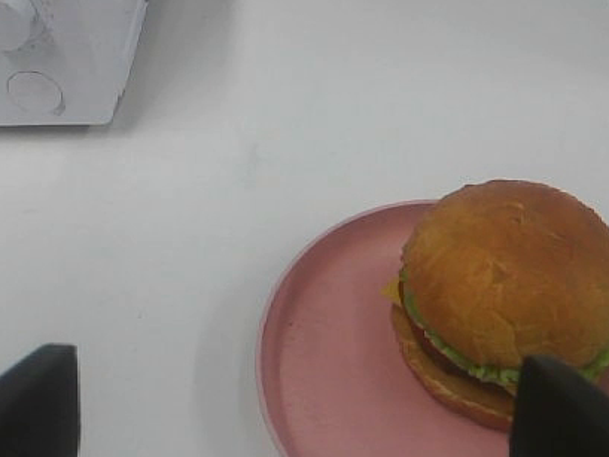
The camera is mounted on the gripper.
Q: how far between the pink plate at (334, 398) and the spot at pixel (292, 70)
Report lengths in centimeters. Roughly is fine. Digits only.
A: 29
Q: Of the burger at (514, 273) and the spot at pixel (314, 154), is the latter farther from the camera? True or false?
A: True.
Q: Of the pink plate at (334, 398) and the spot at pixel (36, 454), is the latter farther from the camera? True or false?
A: False.
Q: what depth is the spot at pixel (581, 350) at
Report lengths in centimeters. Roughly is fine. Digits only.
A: 33
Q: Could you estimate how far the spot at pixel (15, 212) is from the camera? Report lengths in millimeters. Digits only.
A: 487
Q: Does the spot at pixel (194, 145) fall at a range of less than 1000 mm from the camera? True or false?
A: True.
